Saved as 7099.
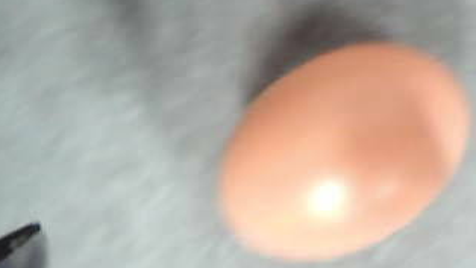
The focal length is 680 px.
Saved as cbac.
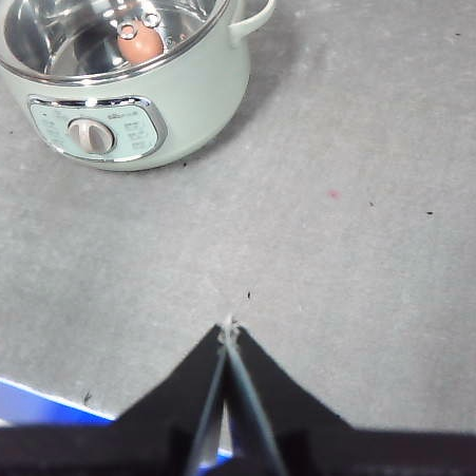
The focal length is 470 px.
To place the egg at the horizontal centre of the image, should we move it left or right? right
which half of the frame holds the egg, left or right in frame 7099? right
